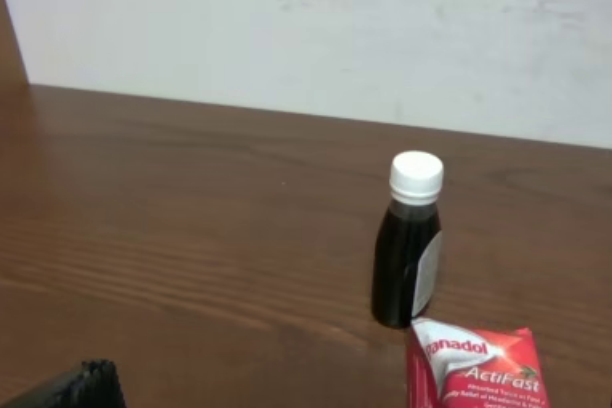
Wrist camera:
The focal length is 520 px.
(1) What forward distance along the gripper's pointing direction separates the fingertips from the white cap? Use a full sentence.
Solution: Counting only the direction the gripper points, the white cap is ahead of the jaw tips by 0.201 meters.
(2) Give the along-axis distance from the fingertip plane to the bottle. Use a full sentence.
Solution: To be level with the bottle, the gripper must still advance 0.196 meters.
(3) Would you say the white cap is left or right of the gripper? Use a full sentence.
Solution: Aligning the TCP with the white cap requires a shift to the right.
